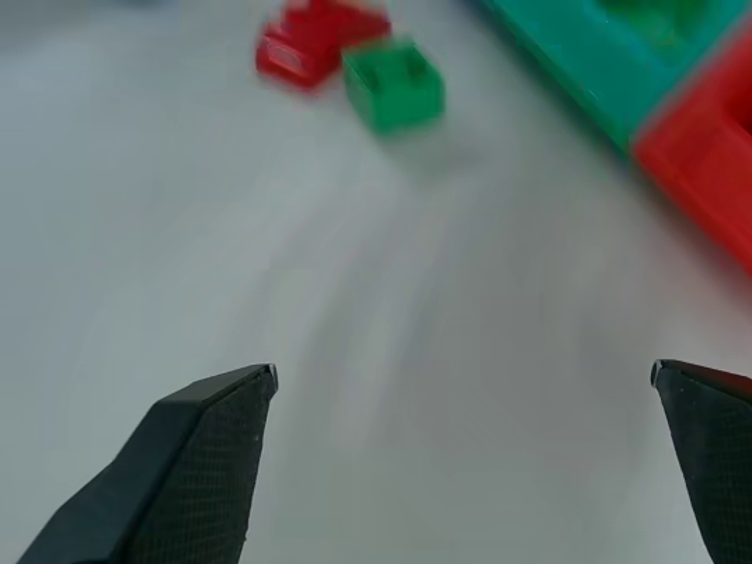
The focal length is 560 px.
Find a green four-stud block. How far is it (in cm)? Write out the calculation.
Location: (394, 87)
Edges: (348, 96), (436, 73)
Size in the image = sqrt((436 - 348)**2 + (96 - 73)**2) = 91 px
Physical size ~ 3.7 cm
Depth = focal length * physical size / size in the image = 560 * 3.7 / 91 = 22.8 cm
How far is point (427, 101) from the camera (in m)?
0.225
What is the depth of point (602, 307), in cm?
18.5
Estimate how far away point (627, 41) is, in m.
0.182
